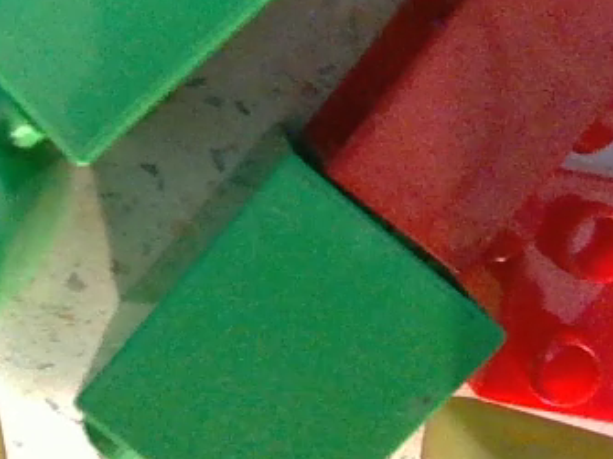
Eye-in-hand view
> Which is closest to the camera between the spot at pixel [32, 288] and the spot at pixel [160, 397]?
The spot at pixel [160, 397]
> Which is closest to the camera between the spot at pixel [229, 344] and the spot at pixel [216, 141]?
The spot at pixel [229, 344]
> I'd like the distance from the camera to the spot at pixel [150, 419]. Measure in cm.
About 8.1 centimeters
